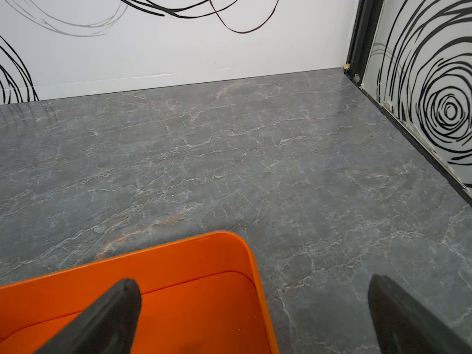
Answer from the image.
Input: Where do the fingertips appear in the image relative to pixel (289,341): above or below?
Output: Above
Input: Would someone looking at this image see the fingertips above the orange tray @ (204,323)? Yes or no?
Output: Yes
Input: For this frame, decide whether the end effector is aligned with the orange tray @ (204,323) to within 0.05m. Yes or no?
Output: No
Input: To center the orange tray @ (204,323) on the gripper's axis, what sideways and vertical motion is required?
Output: Left: 0.032m and down: 0.084m
